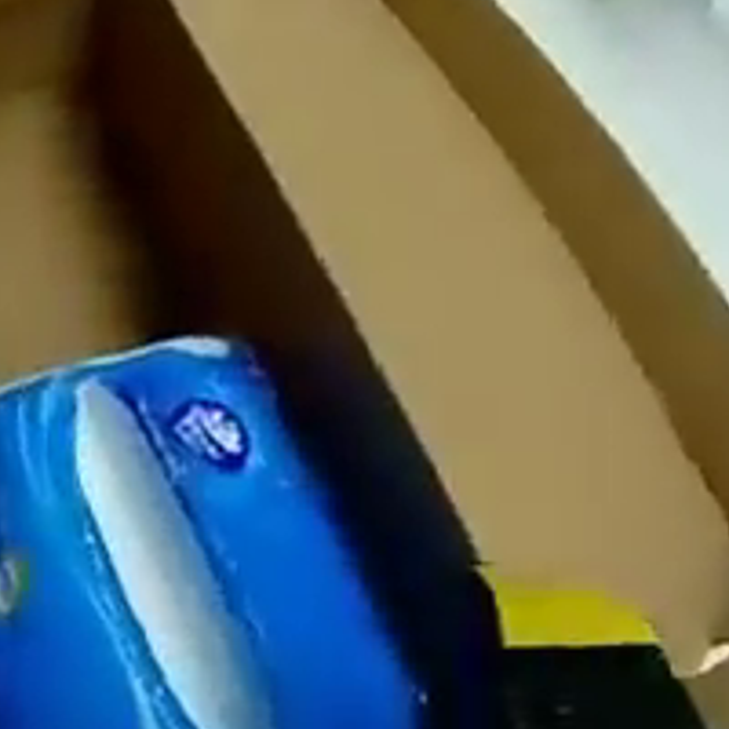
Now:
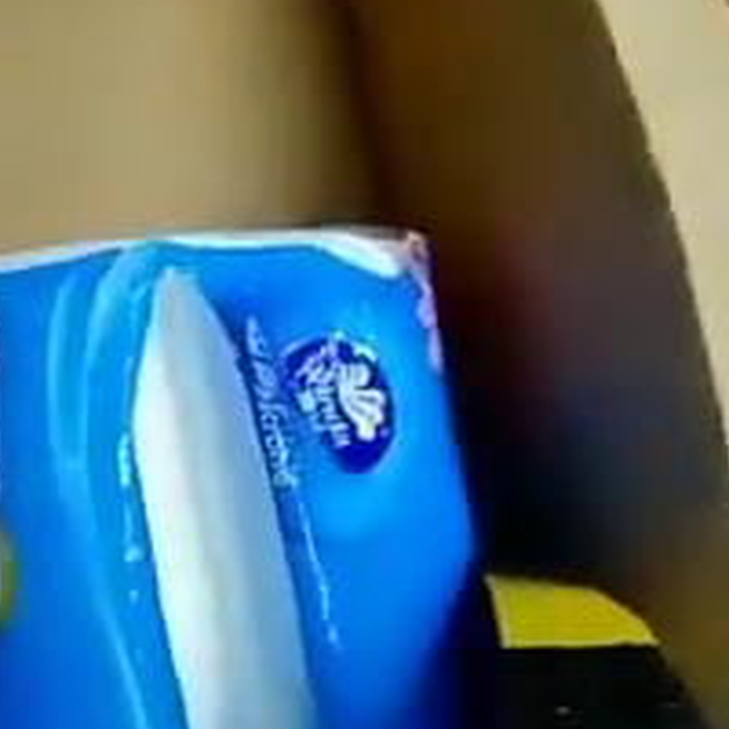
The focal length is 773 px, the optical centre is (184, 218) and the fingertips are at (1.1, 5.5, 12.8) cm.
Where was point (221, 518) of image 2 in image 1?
[149, 514]
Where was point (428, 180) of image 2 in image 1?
[232, 291]
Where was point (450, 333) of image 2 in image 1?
[275, 377]
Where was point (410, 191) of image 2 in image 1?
[224, 302]
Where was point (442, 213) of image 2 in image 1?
[247, 311]
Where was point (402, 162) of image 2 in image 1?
[213, 284]
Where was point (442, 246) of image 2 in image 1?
[254, 333]
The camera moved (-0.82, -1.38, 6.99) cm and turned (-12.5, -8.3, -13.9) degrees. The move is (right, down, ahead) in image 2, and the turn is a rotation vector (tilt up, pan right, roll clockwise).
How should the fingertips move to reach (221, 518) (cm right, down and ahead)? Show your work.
In image 1: (149, 514)
Lens distortion: large, but it mostly cancels out here
Without the rotation = (149, 514) rotated by (12.5, 8.3, 13.9) degrees = (213, 331)
Disparity in y = 331 − 518 = -187 px
Pixels from centre = 331 − 218 = 113 px
Depth = (focal length × move down − pixels from centre × move ahead) / disparity = (773 × (-1.38) − 113 × 6.99) / (-187) = (-1066.74 − 789.87) / (-187) = -1856.61 / (-187) = 9.9 cm
Right of the camera ≈ 0.5 cm
Down from the camera ≈ 4.1 cm
Offset = (right, down, depth) − fingertips = (0.5, 4.1, 9.9) − (1.1, 5.5, 12.8) = (-0.6, -1.4, -2.9) cm
Would closing now pinch that exact spot? maybe
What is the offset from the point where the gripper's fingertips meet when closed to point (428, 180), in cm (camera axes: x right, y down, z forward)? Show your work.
In image 1: (232, 291)
Lens distortion: too large to triangulate
Estimated depth ≈ 15.6 cm
Right of the camera ≈ 5.1 cm
Down from the camera ≈ -0.8 cm
Offset = (right, down, depth) − fingertips = (5.1, -0.8, 15.6) − (1.1, 5.5, 12.8) = (4.0, -6.3, 2.8) cm
Would closing now pinch that exact spot? no
